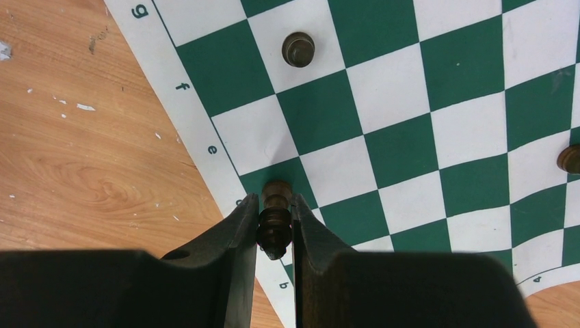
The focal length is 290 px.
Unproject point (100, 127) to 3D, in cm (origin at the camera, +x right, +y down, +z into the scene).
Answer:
(-10.0, -1.9, 15.7)

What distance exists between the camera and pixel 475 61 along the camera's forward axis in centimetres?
14.6

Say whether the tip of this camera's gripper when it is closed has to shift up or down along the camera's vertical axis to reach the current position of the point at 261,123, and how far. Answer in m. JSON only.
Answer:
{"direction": "up", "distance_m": 0.040}

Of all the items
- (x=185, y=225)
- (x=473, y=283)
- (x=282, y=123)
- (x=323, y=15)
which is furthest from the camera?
(x=185, y=225)

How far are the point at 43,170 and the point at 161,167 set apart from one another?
0.223 feet

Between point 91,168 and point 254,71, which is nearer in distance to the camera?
point 254,71

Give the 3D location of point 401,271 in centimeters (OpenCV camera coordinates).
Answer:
(1.3, 1.2, 3.2)

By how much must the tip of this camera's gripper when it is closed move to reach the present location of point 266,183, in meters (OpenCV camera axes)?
(-0.006, -0.007, 0.023)

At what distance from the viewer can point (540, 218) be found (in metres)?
0.190

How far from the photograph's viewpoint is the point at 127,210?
0.180 m

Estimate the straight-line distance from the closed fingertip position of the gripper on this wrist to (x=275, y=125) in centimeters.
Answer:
4.0

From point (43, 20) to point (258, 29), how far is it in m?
0.099

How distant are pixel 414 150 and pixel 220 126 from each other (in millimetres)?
109

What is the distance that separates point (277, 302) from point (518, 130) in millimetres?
191

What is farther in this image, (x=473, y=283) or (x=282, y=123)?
(x=282, y=123)

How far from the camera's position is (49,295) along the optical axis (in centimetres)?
3.1

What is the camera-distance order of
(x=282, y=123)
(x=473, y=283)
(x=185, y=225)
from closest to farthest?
(x=473, y=283)
(x=282, y=123)
(x=185, y=225)

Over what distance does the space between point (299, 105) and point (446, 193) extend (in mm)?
107

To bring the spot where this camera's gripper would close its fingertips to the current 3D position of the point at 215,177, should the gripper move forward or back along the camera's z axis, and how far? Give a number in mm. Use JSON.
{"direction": "forward", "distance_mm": 22}

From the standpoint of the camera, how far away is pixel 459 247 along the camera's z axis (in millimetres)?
199

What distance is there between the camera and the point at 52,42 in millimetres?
138

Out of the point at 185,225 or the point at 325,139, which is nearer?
the point at 325,139

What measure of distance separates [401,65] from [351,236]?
108mm

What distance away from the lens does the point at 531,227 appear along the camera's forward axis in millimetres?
192

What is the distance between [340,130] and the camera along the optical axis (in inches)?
6.32

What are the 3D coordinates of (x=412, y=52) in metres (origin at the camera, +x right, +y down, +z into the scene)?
(0.061, -0.054, 0.144)

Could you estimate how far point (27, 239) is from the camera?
7.41 inches
